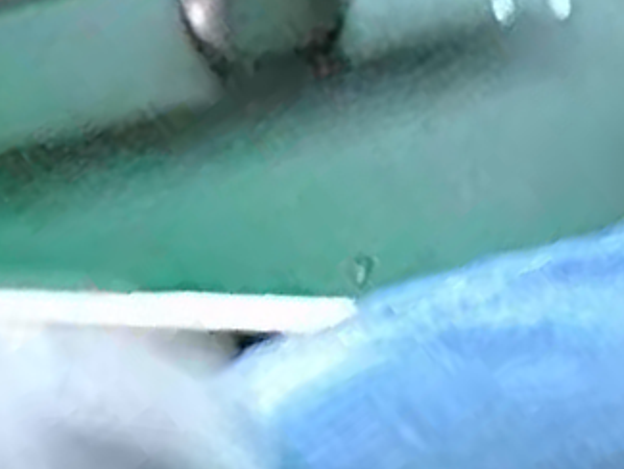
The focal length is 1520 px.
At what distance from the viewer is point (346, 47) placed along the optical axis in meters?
0.55

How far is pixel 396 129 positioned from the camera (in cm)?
54.3

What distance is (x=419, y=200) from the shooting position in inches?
21.03

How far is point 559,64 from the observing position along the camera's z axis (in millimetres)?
540

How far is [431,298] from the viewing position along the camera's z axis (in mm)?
453

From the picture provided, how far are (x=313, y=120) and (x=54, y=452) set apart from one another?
0.758 ft

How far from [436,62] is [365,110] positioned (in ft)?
0.10

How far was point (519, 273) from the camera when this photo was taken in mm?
444

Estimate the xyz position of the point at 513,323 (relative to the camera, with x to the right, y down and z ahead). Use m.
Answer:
(0.057, 0.025, 0.425)

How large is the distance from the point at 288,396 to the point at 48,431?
108 millimetres

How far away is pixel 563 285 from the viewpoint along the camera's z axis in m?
0.43

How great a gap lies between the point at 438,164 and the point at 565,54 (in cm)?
6.1

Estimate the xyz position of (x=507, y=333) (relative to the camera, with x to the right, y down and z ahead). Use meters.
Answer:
(0.055, 0.028, 0.423)

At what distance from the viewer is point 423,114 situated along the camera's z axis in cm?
54.4

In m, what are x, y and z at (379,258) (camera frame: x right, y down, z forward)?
(0.023, 0.008, 0.531)

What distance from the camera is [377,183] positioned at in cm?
53.9

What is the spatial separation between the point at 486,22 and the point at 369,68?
4.5 cm

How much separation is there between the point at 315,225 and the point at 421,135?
0.162ft
